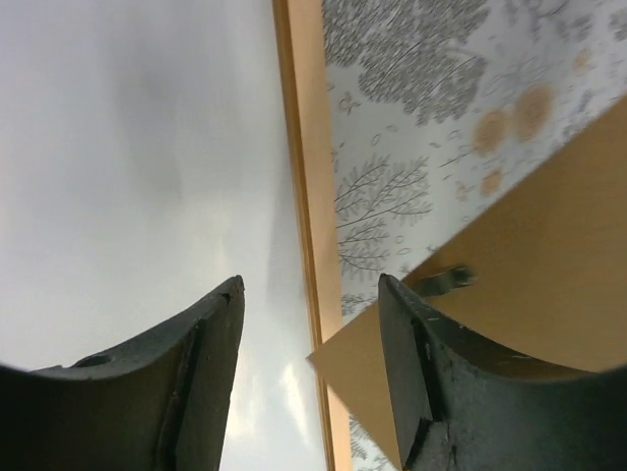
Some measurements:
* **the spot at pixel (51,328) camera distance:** 18 cm.
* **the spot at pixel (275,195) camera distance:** 21 cm.
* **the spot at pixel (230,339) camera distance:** 13 cm.
